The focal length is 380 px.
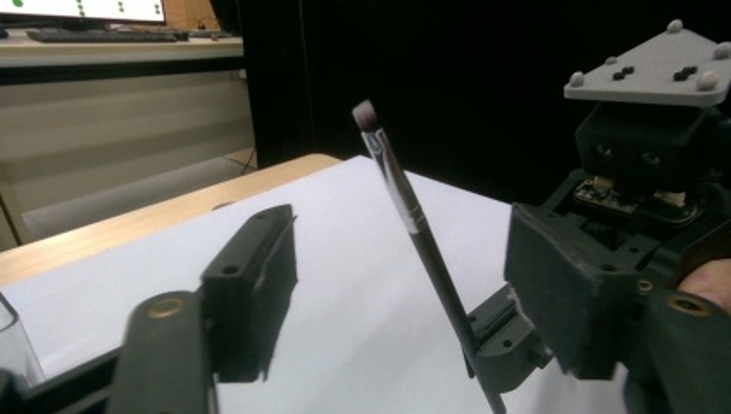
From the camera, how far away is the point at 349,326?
300 millimetres

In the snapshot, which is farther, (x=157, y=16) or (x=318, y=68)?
(x=157, y=16)

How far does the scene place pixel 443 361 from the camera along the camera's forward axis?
0.28 m

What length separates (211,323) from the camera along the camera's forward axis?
6.7cm

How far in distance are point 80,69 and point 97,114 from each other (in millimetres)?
483

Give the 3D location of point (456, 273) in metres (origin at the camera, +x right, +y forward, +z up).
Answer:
(0.090, 0.373, -0.066)

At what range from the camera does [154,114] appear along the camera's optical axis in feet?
4.72

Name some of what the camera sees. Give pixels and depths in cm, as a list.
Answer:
- slim black grey-tipped brush [406, 207]: 9.2 cm

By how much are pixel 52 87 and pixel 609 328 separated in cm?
153.6

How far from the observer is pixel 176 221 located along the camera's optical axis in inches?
17.99

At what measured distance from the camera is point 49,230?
4.254 feet

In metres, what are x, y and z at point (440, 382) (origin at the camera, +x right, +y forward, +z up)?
(0.052, 0.260, -0.122)

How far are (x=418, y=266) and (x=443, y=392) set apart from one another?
142 mm

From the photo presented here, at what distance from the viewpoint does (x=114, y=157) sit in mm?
1367

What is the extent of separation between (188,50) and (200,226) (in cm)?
124.4

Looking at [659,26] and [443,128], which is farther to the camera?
[443,128]

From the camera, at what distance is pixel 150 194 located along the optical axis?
1.66 m

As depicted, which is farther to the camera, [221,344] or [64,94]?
[64,94]
